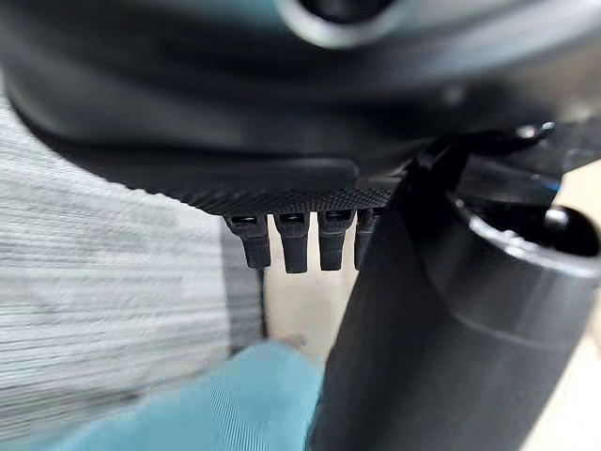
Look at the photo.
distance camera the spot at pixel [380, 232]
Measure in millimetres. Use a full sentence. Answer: The distance between the lens and the spot at pixel [380, 232] is 63 mm.
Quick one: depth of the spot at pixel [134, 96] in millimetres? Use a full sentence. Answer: Judging by eye, the spot at pixel [134, 96] is 47 mm from the camera.
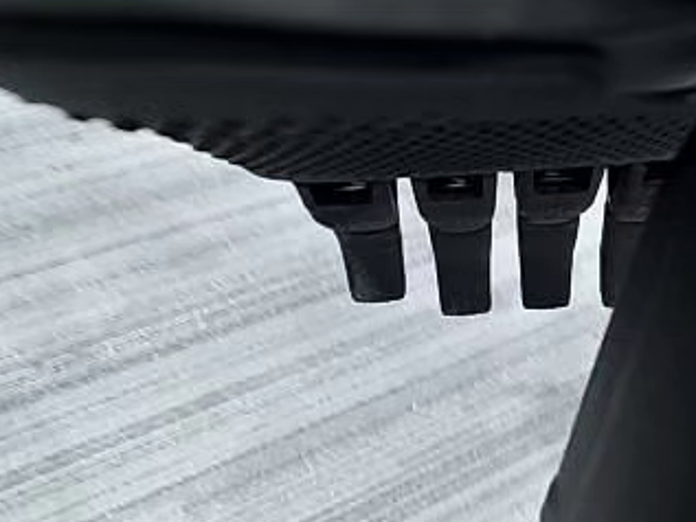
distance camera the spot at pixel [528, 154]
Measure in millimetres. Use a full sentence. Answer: The distance between the lens and the spot at pixel [528, 154] is 80 mm.
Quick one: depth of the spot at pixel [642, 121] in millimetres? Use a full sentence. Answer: Judging by eye, the spot at pixel [642, 121] is 68 mm from the camera.
